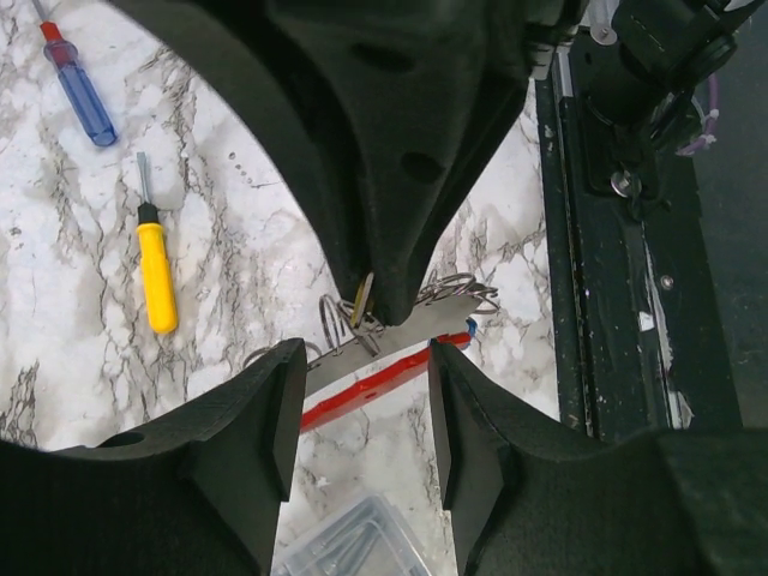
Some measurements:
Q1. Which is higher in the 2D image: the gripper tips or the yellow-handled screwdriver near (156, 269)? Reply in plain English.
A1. The yellow-handled screwdriver near (156, 269) is higher in the 2D image.

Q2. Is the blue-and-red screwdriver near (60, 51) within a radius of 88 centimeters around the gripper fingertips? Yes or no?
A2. Yes.

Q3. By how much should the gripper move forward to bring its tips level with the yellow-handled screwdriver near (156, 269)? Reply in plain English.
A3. In the gripper's forward direction, the gap from the tips to the yellow-handled screwdriver near (156, 269) measures 14.7 centimeters.

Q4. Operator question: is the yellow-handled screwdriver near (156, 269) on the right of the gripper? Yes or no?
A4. No.

